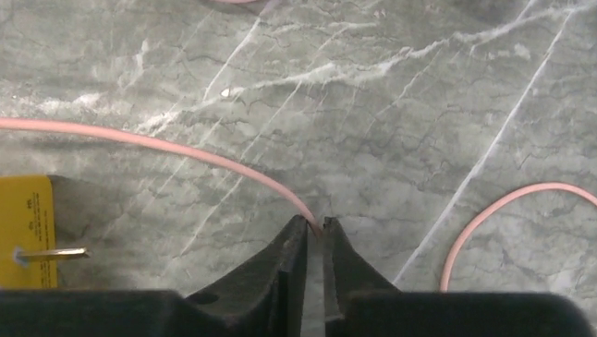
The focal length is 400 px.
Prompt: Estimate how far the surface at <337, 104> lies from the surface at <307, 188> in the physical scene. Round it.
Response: About 3 centimetres

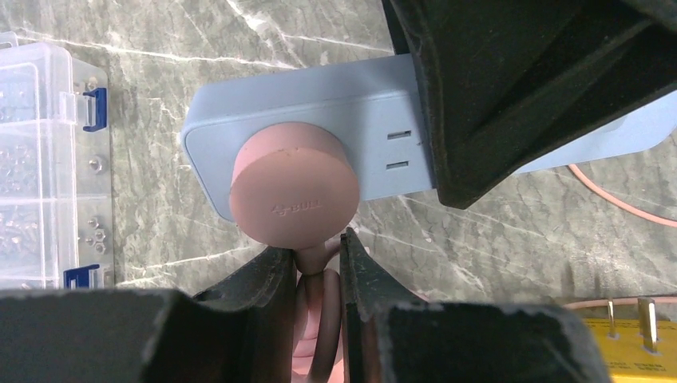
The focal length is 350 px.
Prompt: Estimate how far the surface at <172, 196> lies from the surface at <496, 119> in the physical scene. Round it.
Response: About 22 centimetres

